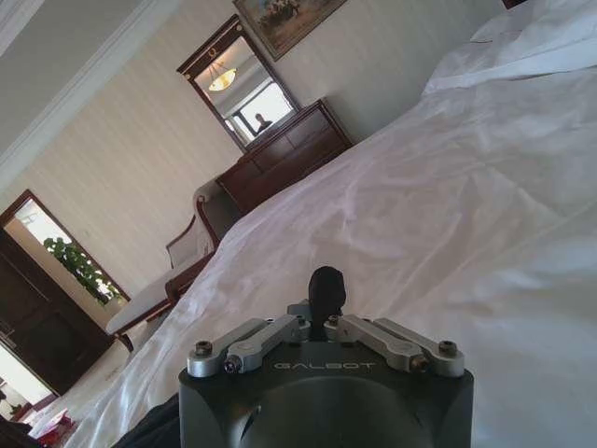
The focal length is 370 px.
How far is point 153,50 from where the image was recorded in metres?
3.402

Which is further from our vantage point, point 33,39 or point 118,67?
point 118,67

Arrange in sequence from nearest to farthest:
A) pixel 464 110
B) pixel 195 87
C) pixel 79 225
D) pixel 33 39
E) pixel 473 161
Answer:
pixel 473 161, pixel 464 110, pixel 33 39, pixel 195 87, pixel 79 225

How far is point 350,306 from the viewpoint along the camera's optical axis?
47.8 centimetres

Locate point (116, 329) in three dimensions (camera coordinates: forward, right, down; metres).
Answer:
(3.721, -1.824, 1.047)

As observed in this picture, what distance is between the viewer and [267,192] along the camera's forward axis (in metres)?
3.246

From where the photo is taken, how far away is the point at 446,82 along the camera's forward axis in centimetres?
124.9

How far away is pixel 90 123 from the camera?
3.755 meters

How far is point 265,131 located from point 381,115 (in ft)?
3.585

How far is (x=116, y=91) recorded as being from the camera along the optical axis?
359.4cm

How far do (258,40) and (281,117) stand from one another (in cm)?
68.4

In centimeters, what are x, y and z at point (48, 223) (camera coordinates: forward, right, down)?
(452.7, -306.4, -5.2)

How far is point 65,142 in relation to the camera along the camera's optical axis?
386.8 cm

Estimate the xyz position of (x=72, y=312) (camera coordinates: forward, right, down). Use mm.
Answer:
(4676, -2863, 1090)

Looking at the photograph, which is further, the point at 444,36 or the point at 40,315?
the point at 40,315

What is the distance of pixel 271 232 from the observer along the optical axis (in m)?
1.052

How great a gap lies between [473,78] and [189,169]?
3195 millimetres

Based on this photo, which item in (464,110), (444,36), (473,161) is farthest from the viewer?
(444,36)

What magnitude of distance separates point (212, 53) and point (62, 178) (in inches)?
87.71

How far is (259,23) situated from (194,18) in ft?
1.983

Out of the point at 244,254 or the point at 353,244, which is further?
the point at 244,254

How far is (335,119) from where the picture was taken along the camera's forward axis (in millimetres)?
2961

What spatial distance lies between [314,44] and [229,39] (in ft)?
2.497
